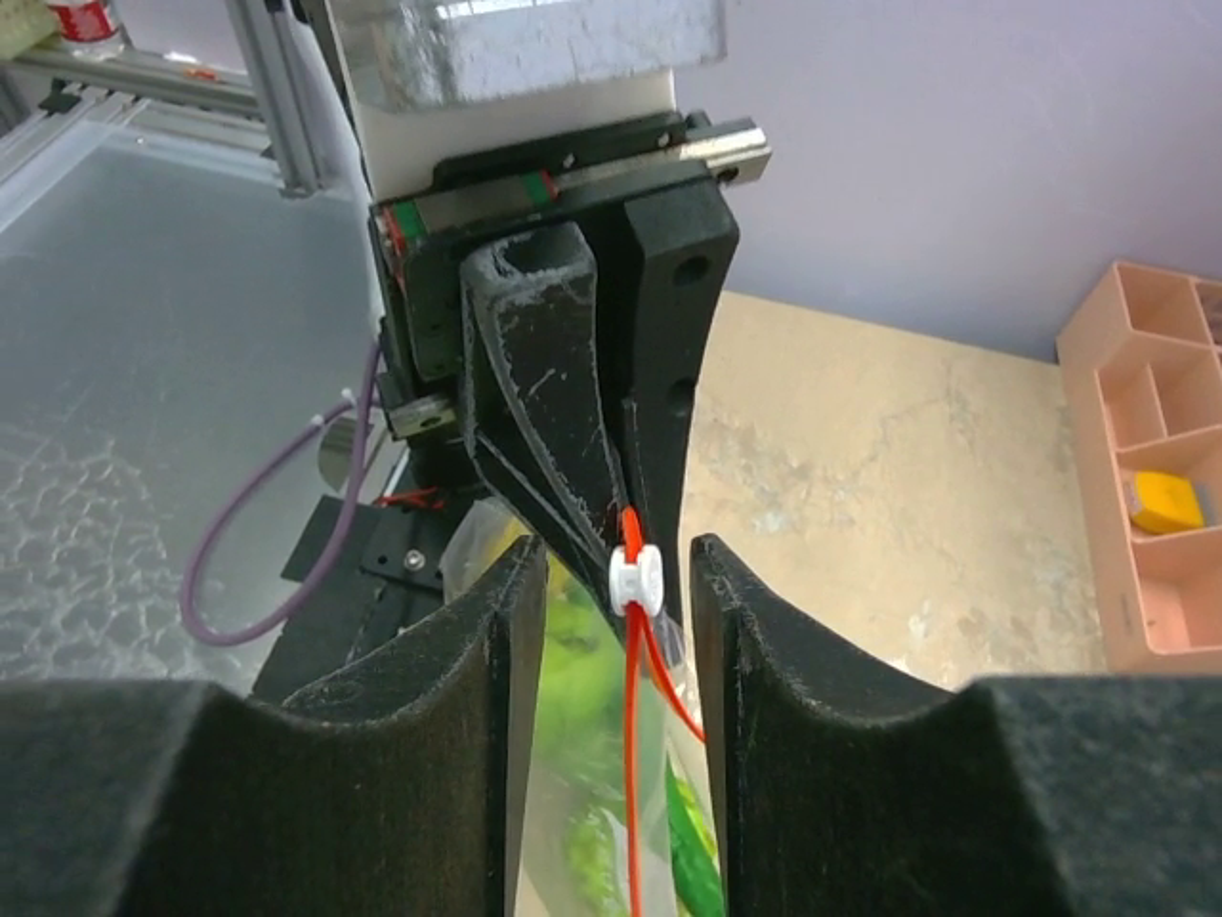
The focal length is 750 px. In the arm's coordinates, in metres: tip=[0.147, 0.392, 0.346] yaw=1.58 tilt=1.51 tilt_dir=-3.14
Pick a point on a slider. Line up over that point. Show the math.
Slider: pixel (632, 581)
Going straight down, the gripper lands at: (611, 594)
Error right in the image ≈ 0.004 m
Error up in the image ≈ 0.003 m
Image right, in the arm's axes = (cos(yaw), sin(yaw)) = (cos(1.58), sin(1.58)) = (-0.009, 1.000)
Image up, in the arm's axes = (-sin(yaw), cos(yaw)) = (-1.000, -0.009)
Move = error right * image right + error up * image up = 0.004 * (-0.009, 1.000) + 0.003 * (-1.000, -0.009) = (-0.003, 0.004) m
Goal = tip + move = (0.147, 0.392) + (-0.003, 0.004) = (0.144, 0.396) m
Length of the move = sqrt((-0.003)^2 + 0.004^2) = 0.005 m
Lined up before moving (within 0.02 m)? 0.005 < 0.02, so yes
